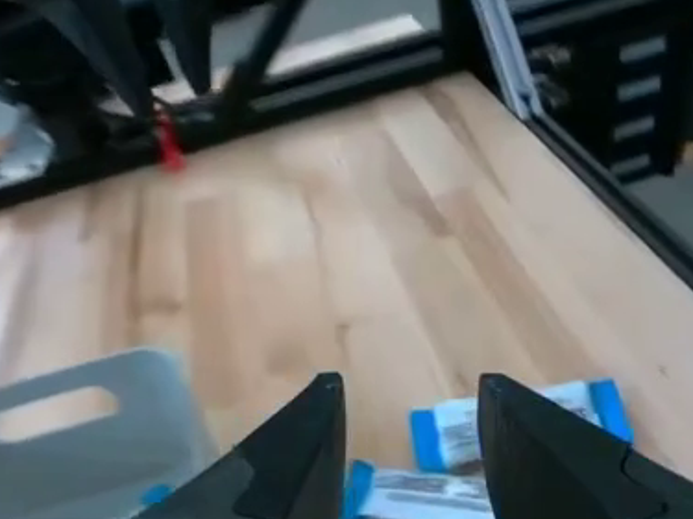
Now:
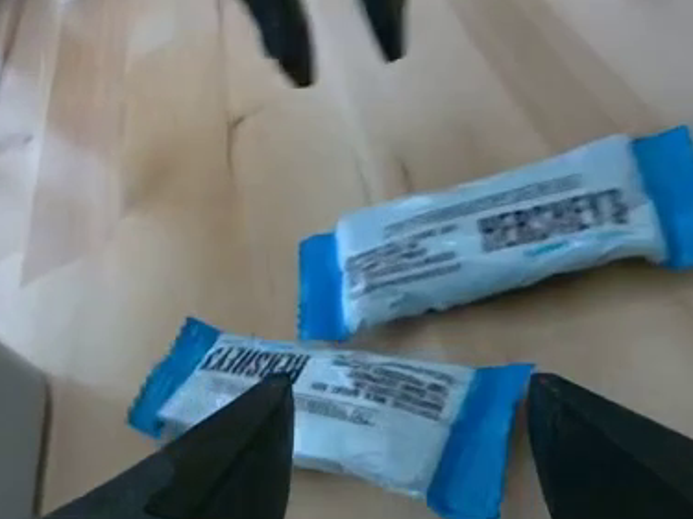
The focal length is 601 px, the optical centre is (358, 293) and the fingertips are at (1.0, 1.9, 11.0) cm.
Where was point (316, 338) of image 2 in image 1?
[432, 470]
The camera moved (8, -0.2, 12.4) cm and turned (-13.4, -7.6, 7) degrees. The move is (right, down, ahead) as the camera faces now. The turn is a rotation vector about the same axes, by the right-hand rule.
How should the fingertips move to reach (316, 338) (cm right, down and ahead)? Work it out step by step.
In image 1: (432, 470)
Lens distortion: small
With the camera's turn undone = (432, 470) rotated by (13.4, 7.6, -7) degrees = (523, 313)
Parallax in x = 523 − 316 = 207 px
Pixels from centre = 523 − 358 = 165 px
Depth = (focal length × move right − pixels from centre × move ahead) ÷ parallax = (601 × 8 − 165 × 12.4) ÷ 207 = (4808 − 2046) ÷ 207 = 2762 ÷ 207 = 13.3 cm
Right of the camera = (x − centre x) × depth ÷ focal length = (316 − 358) × 13.3 ÷ 601 = -0.9 cm
Down from the camera = (y − centre y) × depth ÷ focal length = (338 − 293) × 13.3 ÷ 601 = 1.0 cm
Offset = (right, down, depth) − fingertips = (-0.9, 1.0, 13.3) − (1.0, 1.9, 11.0) = (-1.9, -0.9, 2.3) cm
Between the fingers? no
